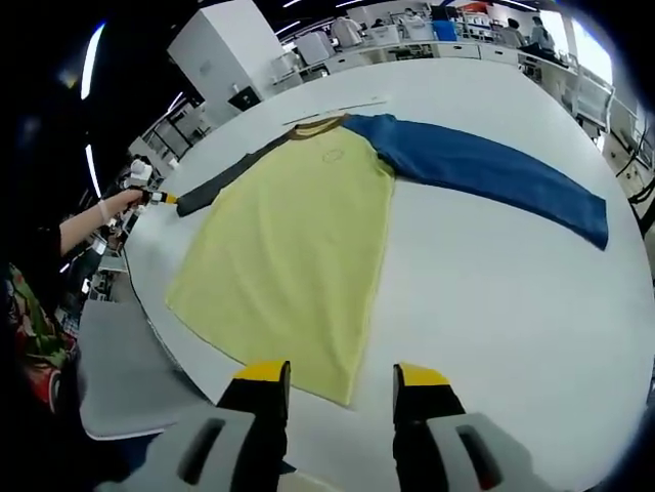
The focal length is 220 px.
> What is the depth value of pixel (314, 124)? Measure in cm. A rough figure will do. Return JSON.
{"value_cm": 37}
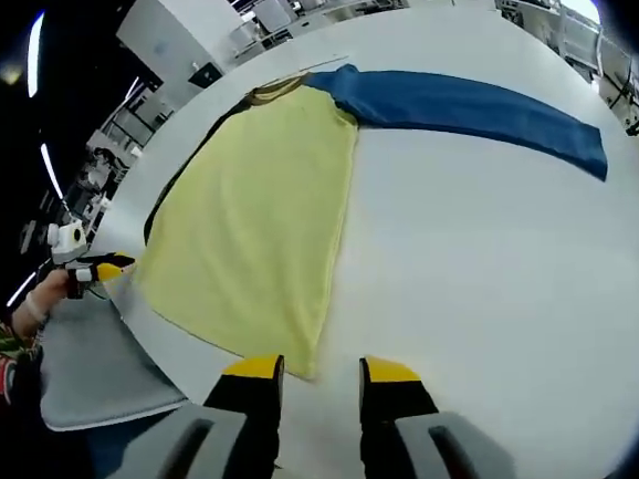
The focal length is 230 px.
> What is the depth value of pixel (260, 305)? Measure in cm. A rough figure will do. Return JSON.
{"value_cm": 16}
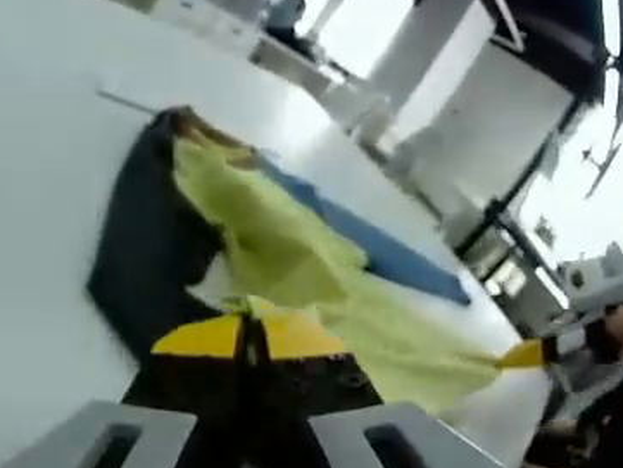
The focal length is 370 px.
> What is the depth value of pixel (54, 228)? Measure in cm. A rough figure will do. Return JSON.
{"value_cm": 20}
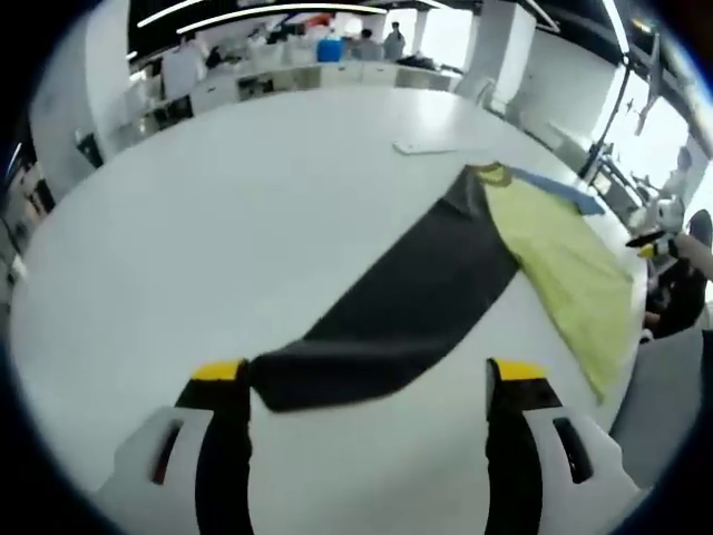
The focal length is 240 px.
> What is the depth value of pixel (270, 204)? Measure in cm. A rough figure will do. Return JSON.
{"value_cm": 28}
